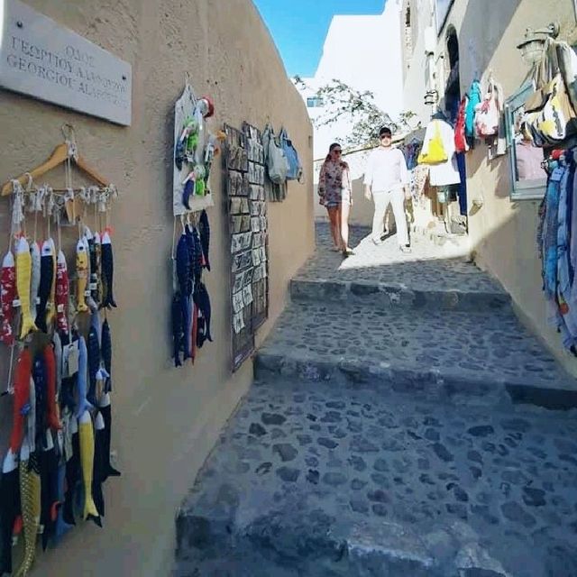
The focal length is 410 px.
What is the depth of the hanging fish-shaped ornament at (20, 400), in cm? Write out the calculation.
Edge pixels: (25, 347), (16, 453)
Real size: about 21.6 cm
Size in the image = sqrt((25 - 16)^2 + (453 - 347)^2) = 106 px
Depth = focal length * real size / size in the image = 410 * 21.6 / 106 = 83.5 cm
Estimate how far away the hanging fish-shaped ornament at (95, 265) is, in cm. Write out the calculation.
Edge pixels: (94, 233), (95, 303)
Real size: about 17.7 cm
Size in the image = sqrt((95 - 94)^2 + (303 - 233)^2) = 70 px
Depth = focal length * real size / size in the image = 410 * 17.7 / 70 = 103.7 cm
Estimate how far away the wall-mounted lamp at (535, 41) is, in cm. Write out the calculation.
Edge pixels: (555, 22), (525, 62)
Real size: about 27.8 cm
Size in the image = sqrt((555 - 525)^2 + (62 - 22)^2) = 50 px
Depth = focal length * real size / size in the image = 410 * 27.8 / 50 = 228.0 cm
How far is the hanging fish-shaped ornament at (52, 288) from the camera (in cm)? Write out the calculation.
Edge pixels: (53, 240), (49, 327)
Real size: about 18.9 cm
Size in the image = sqrt((53 - 49)^2 + (327 - 240)^2) = 87 px
Depth = focal length * real size / size in the image = 410 * 18.9 / 87 = 89.1 cm
